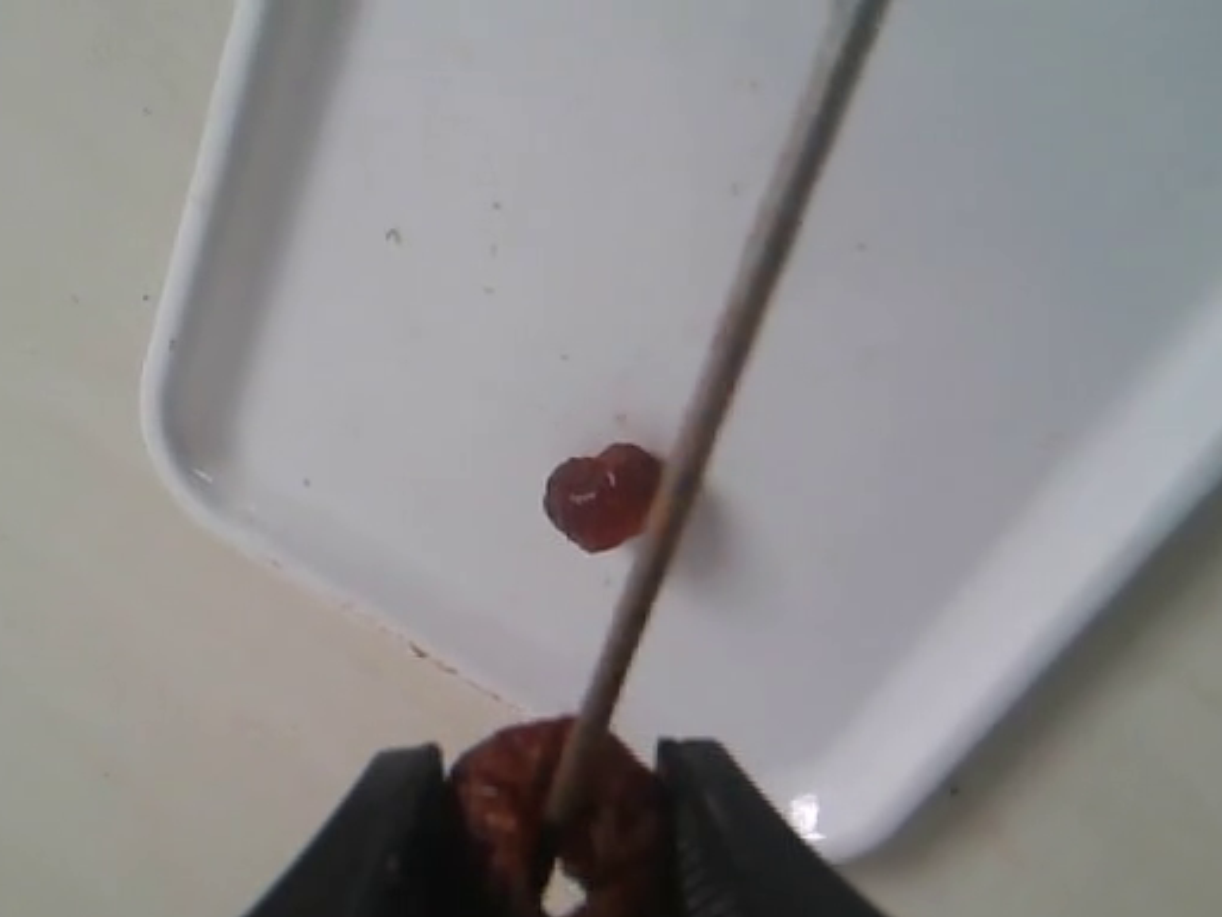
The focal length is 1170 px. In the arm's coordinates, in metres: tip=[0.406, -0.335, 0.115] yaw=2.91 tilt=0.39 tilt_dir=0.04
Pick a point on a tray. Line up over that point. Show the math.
Tray: at (465, 225)
Spot straight below the gripper: (548, 830)
Offset right in the picture: about -0.066 m
Offset up in the picture: about 0.030 m
Picture right, in the arm's axes = (cos(yaw), sin(yaw)) = (cos(2.91), sin(2.91)) = (-0.973, 0.230)
Picture up, in the arm's axes = (-sin(yaw), cos(yaw)) = (-0.230, -0.973)
Move = offset right * picture right + offset up * picture up = -0.066 * (-0.973, 0.230) + 0.030 * (-0.230, -0.973) = (0.057, -0.044) m
New position = tip + move = (0.406, -0.335) + (0.057, -0.044) = (0.463, -0.379) m
Distance to move = sqrt(0.057^2 + (-0.044)^2) = 0.072 m
Lined up before the move (within 0.02 m)? 0.072 >= 0.02, so no
